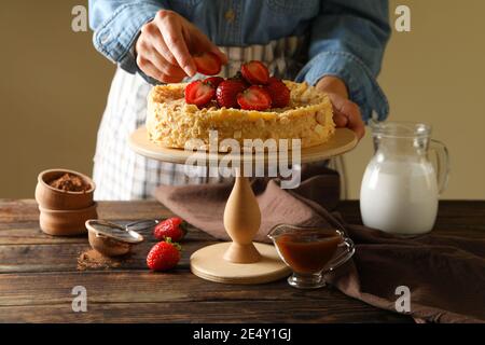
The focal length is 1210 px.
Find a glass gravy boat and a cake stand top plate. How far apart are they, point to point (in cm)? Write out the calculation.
Glass gravy boat: pixel (310, 252), depth ~ 149.3 cm
Cake stand top plate: pixel (182, 156), depth ~ 148.1 cm
Difference in the image plane ~ 19.7 cm
Depth difference = 149.3 - 148.1 = 1.2 cm
Total distance = sqrt(difference in the image plane**2 + depth difference**2) = sqrt(19.7**2 + 1.2**2) = 19.7 cm
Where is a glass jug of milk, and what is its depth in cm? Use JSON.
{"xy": [403, 178], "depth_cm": 170.2}
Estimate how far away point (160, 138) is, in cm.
155.5
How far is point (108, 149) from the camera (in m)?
2.096
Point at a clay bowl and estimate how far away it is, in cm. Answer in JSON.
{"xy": [60, 195], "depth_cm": 168.6}
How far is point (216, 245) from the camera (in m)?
1.663
